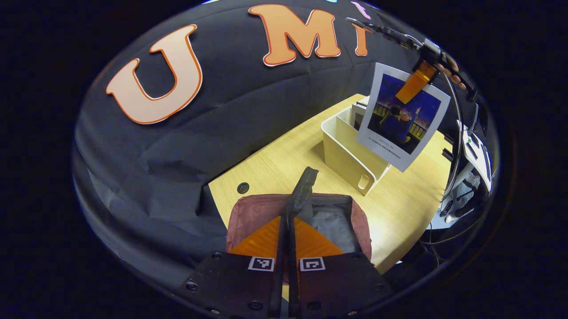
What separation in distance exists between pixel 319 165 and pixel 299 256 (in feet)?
1.643

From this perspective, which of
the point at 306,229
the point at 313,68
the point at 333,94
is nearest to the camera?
the point at 306,229

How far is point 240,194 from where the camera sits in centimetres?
54.1

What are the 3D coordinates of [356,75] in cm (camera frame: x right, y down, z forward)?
(43.1, -58.1, 60.8)

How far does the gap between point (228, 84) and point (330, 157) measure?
0.430 meters

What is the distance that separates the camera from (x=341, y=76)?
0.549 meters

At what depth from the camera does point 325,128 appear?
0.443 metres

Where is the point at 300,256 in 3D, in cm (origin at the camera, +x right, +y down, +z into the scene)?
(1.1, 7.0, 7.3)

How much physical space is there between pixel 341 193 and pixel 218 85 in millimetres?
547

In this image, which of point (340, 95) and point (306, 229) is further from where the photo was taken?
point (340, 95)

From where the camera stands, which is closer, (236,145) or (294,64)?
(294,64)

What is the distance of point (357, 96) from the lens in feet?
2.597

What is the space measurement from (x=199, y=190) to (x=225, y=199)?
0.128 metres

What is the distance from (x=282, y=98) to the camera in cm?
48.0

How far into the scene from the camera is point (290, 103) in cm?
52.8

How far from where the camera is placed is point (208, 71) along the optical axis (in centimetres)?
25.2

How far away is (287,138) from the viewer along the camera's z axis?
683mm

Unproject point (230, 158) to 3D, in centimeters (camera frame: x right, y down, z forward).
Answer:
(-22.0, -1.3, 55.0)

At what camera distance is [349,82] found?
0.626m

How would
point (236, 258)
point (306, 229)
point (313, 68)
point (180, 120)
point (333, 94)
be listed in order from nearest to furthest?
point (236, 258) → point (306, 229) → point (180, 120) → point (313, 68) → point (333, 94)

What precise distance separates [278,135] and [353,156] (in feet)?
1.229

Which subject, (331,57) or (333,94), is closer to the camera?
(331,57)

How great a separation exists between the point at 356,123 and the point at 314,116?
0.343m
